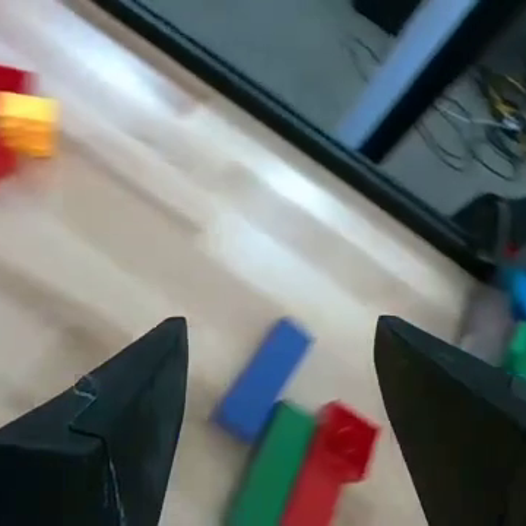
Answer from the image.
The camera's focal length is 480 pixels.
how much do i slide the jaws over and up or down so they're lined up on the yellow cube Answer: Left 14.5 centimetres / up 3.7 centimetres.
